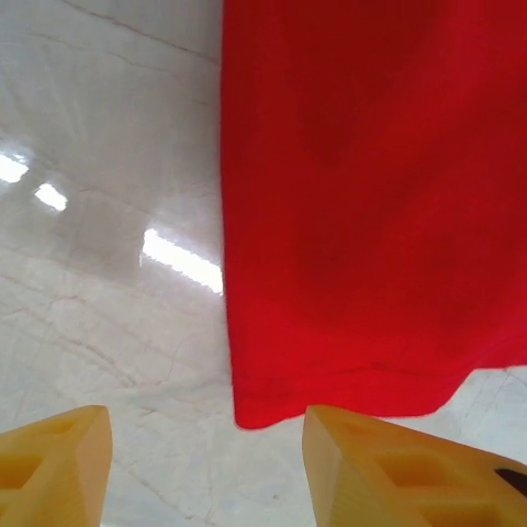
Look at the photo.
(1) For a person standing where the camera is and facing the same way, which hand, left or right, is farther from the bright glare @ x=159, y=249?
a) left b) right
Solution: b)
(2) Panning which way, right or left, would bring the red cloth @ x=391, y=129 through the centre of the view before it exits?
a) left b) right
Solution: b)
